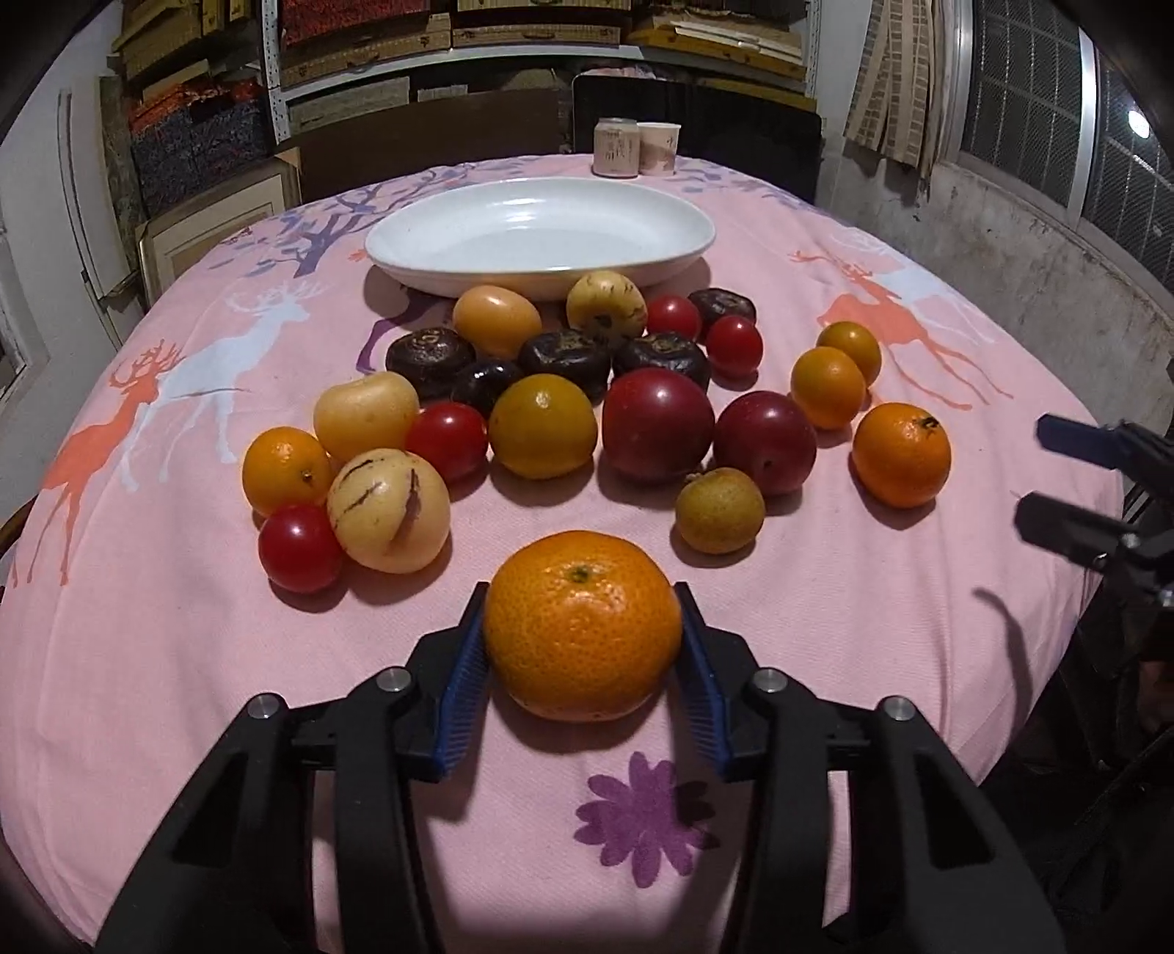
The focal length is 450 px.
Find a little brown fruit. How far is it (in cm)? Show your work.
Position in the image: (719, 510)
Opposite edges: (676, 528), (763, 497)
Size in the image = sqrt((763 - 676)^2 + (528 - 497)^2) = 92 px
Real size: about 3.0 cm
Depth = focal length * real size / size in the image = 450 * 3.0 / 92 = 14.7 cm
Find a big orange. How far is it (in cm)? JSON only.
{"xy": [582, 624], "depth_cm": 8.7}
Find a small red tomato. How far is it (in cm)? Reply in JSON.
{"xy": [300, 547], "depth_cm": 11.7}
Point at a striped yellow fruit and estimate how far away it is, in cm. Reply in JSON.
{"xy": [388, 510], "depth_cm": 11.8}
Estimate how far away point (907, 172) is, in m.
0.977
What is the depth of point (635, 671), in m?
0.087
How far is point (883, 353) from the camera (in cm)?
23.4
